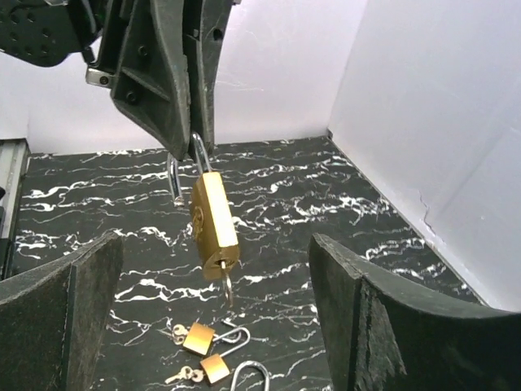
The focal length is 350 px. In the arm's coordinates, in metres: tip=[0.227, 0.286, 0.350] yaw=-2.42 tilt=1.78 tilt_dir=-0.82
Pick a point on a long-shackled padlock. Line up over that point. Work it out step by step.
Long-shackled padlock: pixel (209, 207)
Spot straight below the gripper: (212, 250)
Gap right in the image ≈ -0.003 m
Gap up in the image ≈ 0.020 m
Image right, in the arm's axes = (cos(yaw), sin(yaw)) = (cos(-2.42), sin(-2.42)) = (-0.751, -0.661)
Image up, in the arm's axes = (-sin(yaw), cos(yaw)) = (0.661, -0.751)
Move = gap right · image right + gap up · image up = -0.003 · (-0.751, -0.661) + 0.020 · (0.661, -0.751) = (0.015, -0.013) m
New position = tip + move = (0.227, 0.286) + (0.015, -0.013) = (0.242, 0.273) m
Distance to move = √(0.015² + (-0.013)²) = 0.01985 m
Lined up to begin with (within 0.02 m)? 0.01985 < 0.02, so yes
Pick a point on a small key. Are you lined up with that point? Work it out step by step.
Small key: pixel (185, 375)
Spot straight below the gripper: (212, 250)
Gap right in the image ≈ -0.004 m
Gap up in the image ≈ 0.100 m, after correcting for the viewing angle (in raw pixels, the point is below the landing spot)
Image right, in the arm's axes = (cos(yaw), sin(yaw)) = (cos(-2.42), sin(-2.42)) = (-0.751, -0.661)
Image up, in the arm's axes = (-sin(yaw), cos(yaw)) = (0.661, -0.751)
Move = gap right · image right + gap up · image up = -0.004 · (-0.751, -0.661) + 0.100 · (0.661, -0.751) = (0.069, -0.072) m
New position = tip + move = (0.227, 0.286) + (0.069, -0.072) = (0.296, 0.214) m
Distance to move = √(0.069² + (-0.072)²) = 0.100 m
Lined up (within 0.02 m)? 0.100 ≥ 0.02, so no
